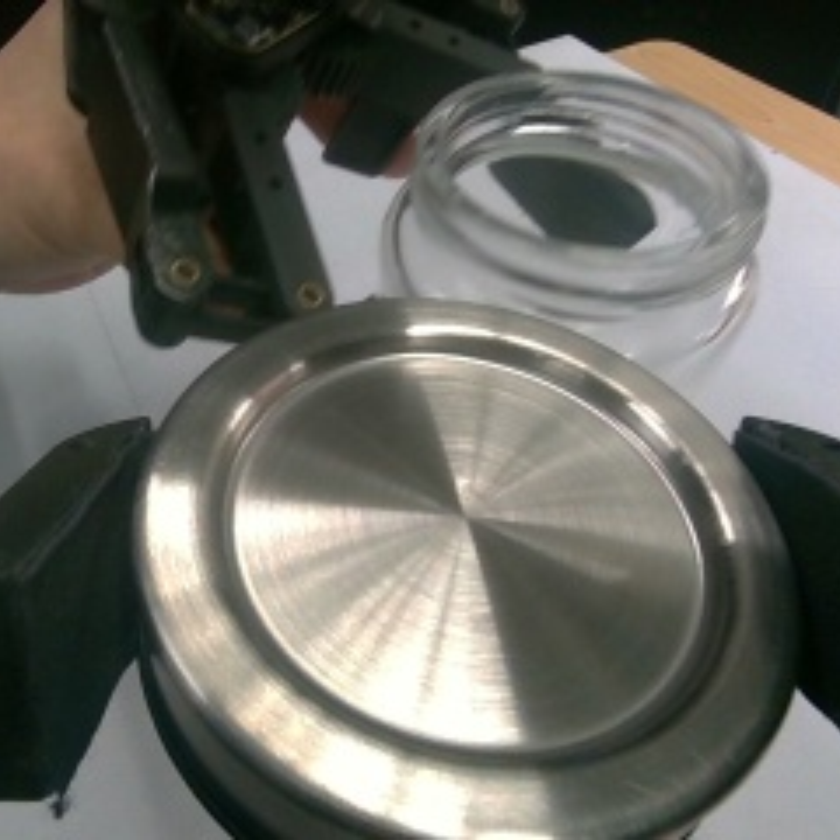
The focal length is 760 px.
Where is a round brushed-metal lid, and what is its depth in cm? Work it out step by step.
Location: (467, 554)
Edges: (138, 568), (789, 568)
Apparent span = 789 - 138 = 651 px
Real span ~ 6.7 cm
Distance from the camera = focal length * real span / apparent span = 760 * 6.7 / 651 = 7.8 cm
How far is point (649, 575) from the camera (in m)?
0.078
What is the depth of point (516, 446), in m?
0.086
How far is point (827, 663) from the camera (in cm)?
7.9
